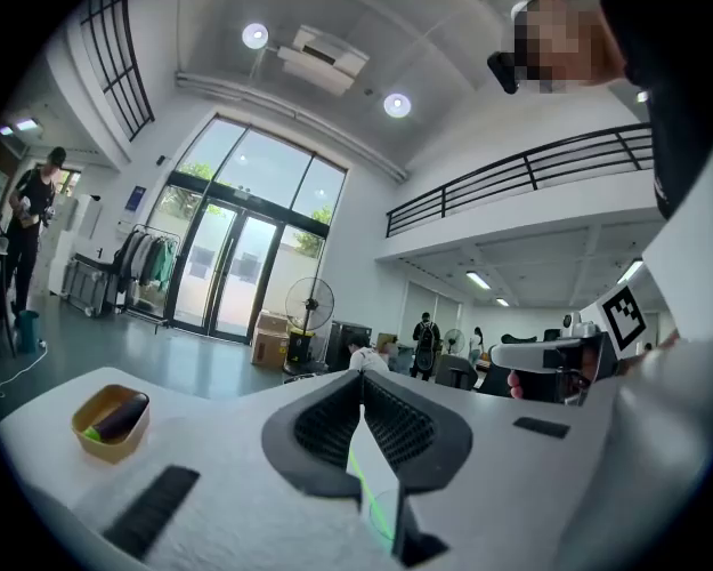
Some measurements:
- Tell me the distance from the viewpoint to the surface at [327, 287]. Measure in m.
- About 2.693 m.
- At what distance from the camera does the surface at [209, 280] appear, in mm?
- The surface at [209, 280] sits about 2587 mm away.
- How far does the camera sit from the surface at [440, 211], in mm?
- Close to 2939 mm.
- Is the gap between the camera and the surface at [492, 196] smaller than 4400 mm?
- Yes.
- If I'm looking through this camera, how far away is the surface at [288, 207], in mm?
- Roughly 3364 mm from the viewpoint.
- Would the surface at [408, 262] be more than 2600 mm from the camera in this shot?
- Yes.
